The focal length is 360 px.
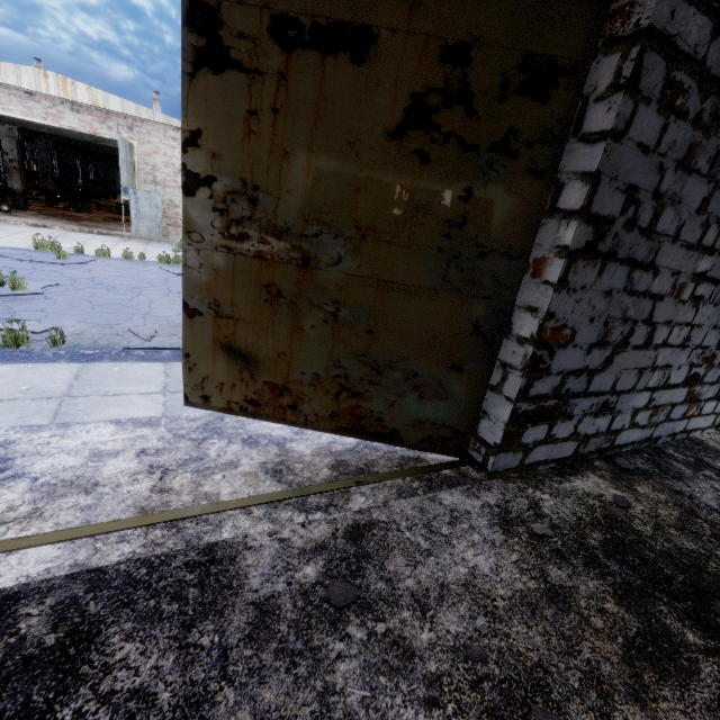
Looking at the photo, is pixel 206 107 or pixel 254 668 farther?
pixel 206 107

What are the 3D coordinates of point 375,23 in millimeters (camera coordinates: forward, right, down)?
(2404, 101, -2250)

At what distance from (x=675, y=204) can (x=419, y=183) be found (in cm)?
207

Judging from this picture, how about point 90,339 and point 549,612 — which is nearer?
point 549,612

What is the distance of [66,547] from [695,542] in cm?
451

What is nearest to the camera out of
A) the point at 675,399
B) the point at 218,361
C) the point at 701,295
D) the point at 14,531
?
the point at 14,531

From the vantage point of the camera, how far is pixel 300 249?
2.94m

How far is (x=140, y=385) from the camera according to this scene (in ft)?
15.0

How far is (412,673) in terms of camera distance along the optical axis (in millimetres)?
1698

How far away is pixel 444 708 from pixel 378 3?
396cm

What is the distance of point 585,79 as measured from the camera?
2.41 m

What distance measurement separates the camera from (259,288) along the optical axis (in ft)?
10.1

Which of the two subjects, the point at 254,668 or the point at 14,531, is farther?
the point at 14,531

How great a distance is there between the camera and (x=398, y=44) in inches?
95.8

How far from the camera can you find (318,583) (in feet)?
6.75

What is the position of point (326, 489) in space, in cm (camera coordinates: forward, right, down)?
(277, -26, 100)

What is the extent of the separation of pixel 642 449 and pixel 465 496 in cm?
288

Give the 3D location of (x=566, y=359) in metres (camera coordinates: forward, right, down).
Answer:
(3.04, 1.74, 0.00)

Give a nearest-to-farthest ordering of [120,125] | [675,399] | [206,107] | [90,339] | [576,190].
1. [576,190]
2. [206,107]
3. [675,399]
4. [90,339]
5. [120,125]

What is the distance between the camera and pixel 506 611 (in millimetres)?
2090

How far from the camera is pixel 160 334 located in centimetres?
621

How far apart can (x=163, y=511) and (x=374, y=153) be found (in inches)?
114

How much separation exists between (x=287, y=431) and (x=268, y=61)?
3.17 meters
